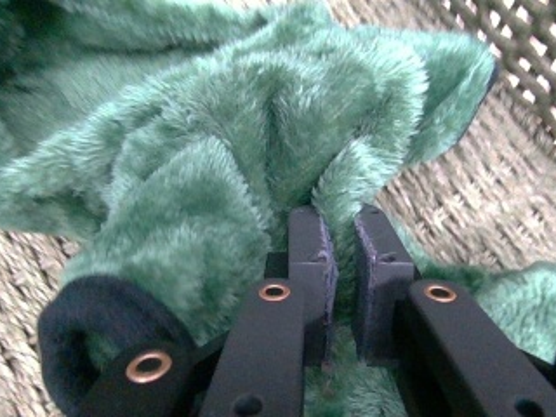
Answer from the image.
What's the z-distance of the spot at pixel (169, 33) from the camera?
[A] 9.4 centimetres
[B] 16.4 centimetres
B
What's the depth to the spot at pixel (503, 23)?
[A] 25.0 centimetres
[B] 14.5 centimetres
B
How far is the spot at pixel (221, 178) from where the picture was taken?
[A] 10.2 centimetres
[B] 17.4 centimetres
A
